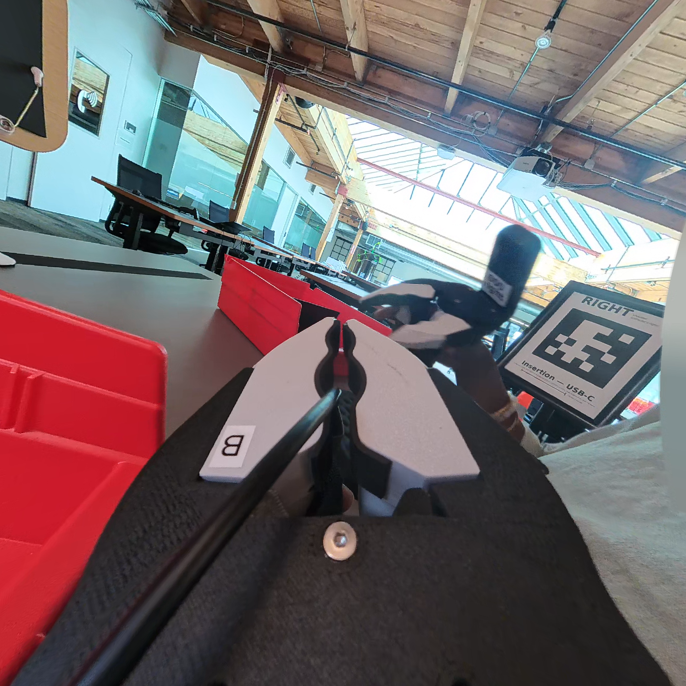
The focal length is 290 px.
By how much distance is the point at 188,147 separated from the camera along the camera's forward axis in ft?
15.719

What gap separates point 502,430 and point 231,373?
0.320 metres

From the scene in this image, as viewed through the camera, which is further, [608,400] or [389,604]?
[608,400]

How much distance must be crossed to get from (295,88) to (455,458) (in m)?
5.448

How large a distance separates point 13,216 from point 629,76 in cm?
616.6

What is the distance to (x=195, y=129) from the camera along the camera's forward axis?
4.768 m

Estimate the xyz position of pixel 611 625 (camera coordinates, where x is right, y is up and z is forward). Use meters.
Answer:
(0.040, -0.042, 0.043)

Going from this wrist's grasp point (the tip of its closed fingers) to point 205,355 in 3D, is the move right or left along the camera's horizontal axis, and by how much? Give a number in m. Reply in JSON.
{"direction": "left", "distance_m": 0.171}

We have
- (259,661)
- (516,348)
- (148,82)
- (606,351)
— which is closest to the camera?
(259,661)

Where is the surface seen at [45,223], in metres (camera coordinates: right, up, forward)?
(-3.391, 1.357, 3.277)

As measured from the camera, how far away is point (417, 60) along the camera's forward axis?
134.90 inches

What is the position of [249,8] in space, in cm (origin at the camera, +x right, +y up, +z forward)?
(-121.3, 433.1, 372.1)

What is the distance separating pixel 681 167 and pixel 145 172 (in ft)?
16.771

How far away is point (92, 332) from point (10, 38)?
49.8cm

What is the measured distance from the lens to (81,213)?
4.274m

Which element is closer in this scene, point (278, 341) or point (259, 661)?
point (259, 661)

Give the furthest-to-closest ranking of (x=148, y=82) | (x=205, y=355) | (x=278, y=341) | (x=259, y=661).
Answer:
(x=148, y=82) → (x=278, y=341) → (x=205, y=355) → (x=259, y=661)

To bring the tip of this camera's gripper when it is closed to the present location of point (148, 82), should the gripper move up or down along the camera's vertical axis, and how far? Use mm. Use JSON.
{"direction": "up", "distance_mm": 3941}

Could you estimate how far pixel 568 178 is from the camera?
3.559 metres

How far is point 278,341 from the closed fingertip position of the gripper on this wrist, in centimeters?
26.7

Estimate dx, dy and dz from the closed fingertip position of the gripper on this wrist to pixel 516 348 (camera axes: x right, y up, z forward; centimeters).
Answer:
(43.9, -1.8, 57.1)

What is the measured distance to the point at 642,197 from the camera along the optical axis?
3461 millimetres

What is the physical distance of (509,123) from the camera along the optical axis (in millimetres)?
3612

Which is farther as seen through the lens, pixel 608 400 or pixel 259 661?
pixel 608 400

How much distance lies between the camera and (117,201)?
246.3 cm

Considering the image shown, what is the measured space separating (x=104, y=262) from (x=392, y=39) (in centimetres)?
443.3

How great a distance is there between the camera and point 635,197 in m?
3.477
